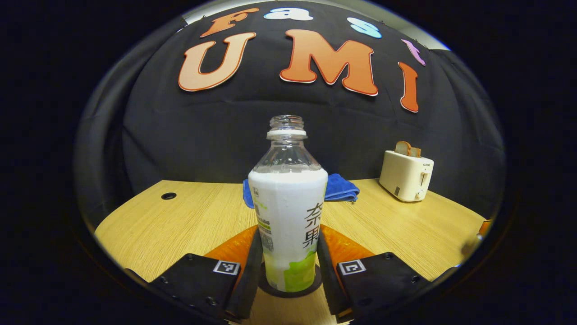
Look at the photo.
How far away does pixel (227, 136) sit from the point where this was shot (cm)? 44.8 centimetres
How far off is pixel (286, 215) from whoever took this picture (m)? 0.085 metres
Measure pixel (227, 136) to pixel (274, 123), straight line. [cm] 41.5 centimetres
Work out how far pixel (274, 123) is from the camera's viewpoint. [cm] 9.4 centimetres
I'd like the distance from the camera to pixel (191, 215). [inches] 11.0 inches
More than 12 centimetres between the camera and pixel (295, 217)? Nope
